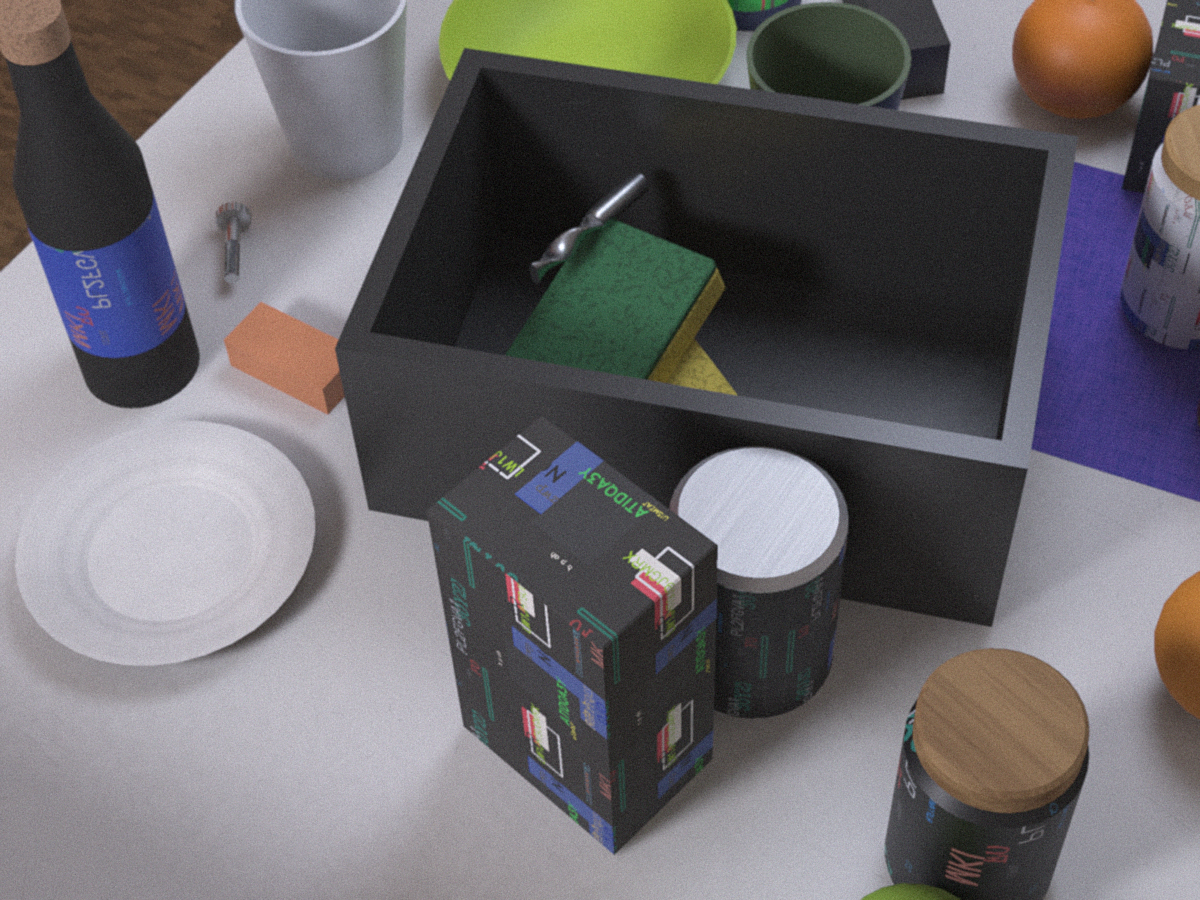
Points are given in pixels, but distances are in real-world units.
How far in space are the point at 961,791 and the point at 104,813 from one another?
37.5 centimetres

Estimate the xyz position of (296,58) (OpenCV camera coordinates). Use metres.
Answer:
(-0.155, -0.199, 1.023)

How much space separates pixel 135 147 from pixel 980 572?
429 mm

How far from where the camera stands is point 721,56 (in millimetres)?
1122

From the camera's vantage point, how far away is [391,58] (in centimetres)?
105.1

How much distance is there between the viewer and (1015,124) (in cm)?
111.8

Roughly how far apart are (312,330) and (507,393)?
183 millimetres

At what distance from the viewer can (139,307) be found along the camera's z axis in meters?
0.96

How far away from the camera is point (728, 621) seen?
32.62 inches

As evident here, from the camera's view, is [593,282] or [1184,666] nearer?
[1184,666]

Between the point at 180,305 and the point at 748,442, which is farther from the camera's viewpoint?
the point at 180,305

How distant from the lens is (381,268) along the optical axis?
0.90 meters

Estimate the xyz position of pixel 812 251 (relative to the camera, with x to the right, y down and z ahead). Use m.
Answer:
(0.109, -0.101, 1.026)

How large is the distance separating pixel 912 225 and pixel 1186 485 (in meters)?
0.18

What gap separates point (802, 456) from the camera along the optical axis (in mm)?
848

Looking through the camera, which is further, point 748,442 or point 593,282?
point 593,282

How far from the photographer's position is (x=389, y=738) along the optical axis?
0.89 m
